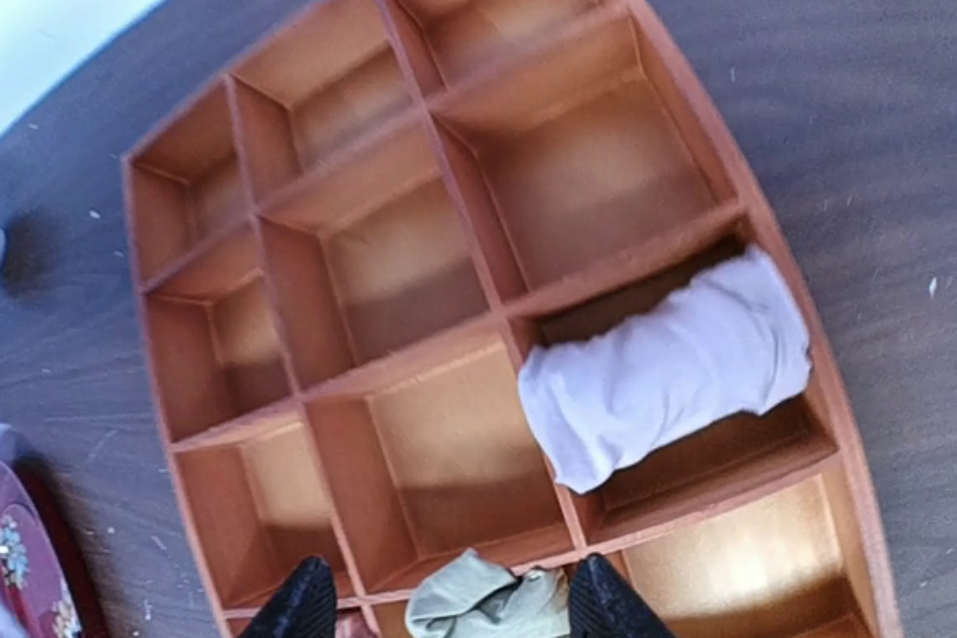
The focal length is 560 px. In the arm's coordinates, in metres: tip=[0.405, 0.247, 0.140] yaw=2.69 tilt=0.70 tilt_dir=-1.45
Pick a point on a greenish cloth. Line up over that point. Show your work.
Greenish cloth: at (473, 609)
Going straight down, the gripper lands at: (556, 496)
Error right in the picture ≈ -0.026 m
Error up in the picture ≈ -0.039 m
Picture right, in the arm's axes = (cos(yaw), sin(yaw)) = (cos(2.69), sin(2.69)) = (-0.900, 0.436)
Picture up, in the arm's axes = (-sin(yaw), cos(yaw)) = (-0.436, -0.900)
Move = error right · picture right + error up · picture up = -0.026 · (-0.900, 0.436) + (-0.039) · (-0.436, -0.900) = (0.040, 0.024) m
Goal = tip + move = (0.405, 0.247) + (0.040, 0.024) = (0.445, 0.271) m
Length of the move = √(0.040² + 0.024²) = 0.047 m
Lined up before the move (within 0.02 m)? 0.047 ≥ 0.02, so no
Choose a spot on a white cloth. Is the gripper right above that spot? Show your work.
White cloth: at (717, 354)
Going straight down, the gripper lands at: (556, 496)
Error right in the picture ≈ 0.051 m
Error up in the picture ≈ 0.042 m
Picture right, in the arm's axes = (cos(yaw), sin(yaw)) = (cos(2.69), sin(2.69)) = (-0.900, 0.436)
Picture up, in the arm's axes = (-sin(yaw), cos(yaw)) = (-0.436, -0.900)
Move = error right · picture right + error up · picture up = 0.051 · (-0.900, 0.436) + 0.042 · (-0.436, -0.900) = (-0.064, -0.016) m
Goal = tip + move = (0.405, 0.247) + (-0.064, -0.016) = (0.341, 0.231) m
Length of the move = √((-0.064)² + (-0.016)²) = 0.066 m
Lined up (within 0.02 m)? 0.066 ≥ 0.02, so no
